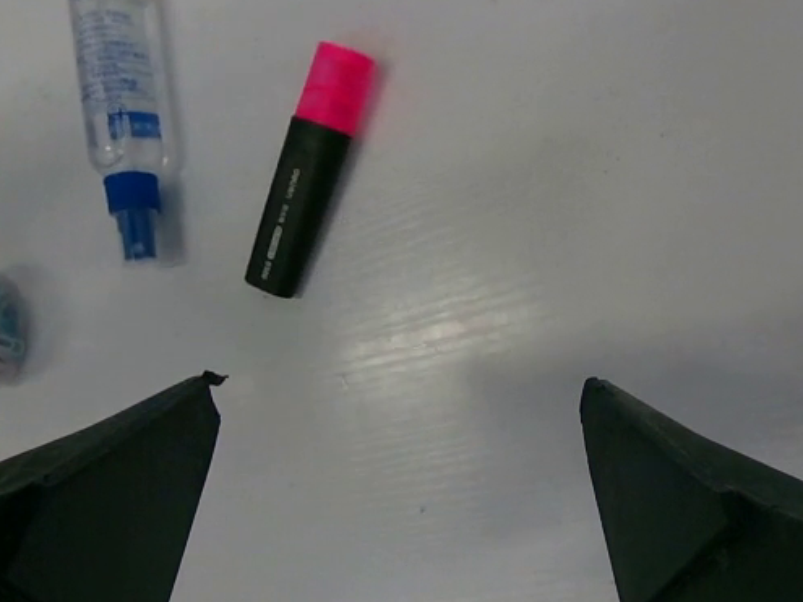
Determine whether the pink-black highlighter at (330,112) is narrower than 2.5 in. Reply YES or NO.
YES
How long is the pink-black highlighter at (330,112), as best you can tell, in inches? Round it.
Roughly 4 in
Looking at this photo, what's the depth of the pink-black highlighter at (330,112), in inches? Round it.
Roughly 10 in
